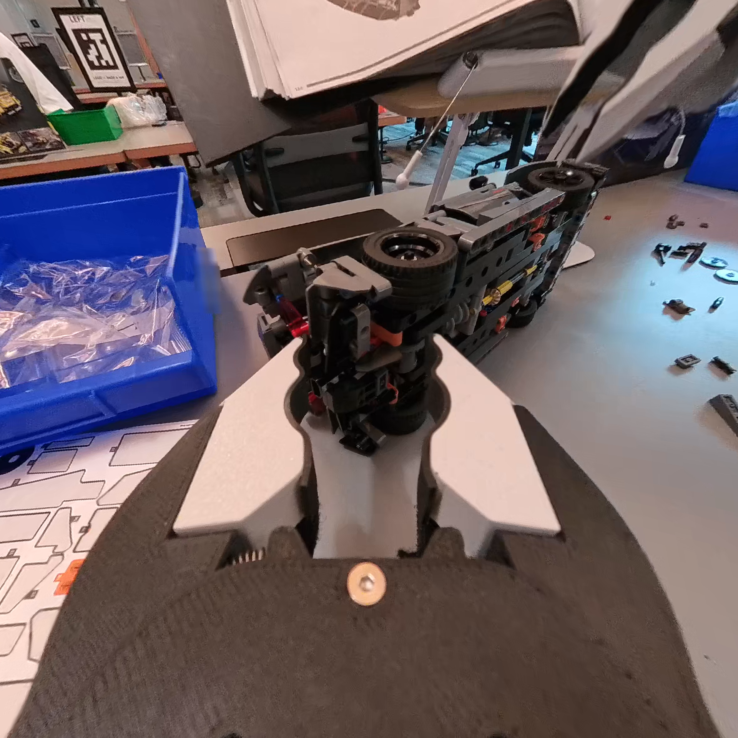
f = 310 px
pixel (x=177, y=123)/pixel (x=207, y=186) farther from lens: Pixel (x=207, y=186)
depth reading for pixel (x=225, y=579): 5.0 centimeters
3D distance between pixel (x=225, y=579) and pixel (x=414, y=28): 30.6 centimeters
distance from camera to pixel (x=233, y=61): 21.4 centimeters
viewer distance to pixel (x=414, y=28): 20.4 centimeters
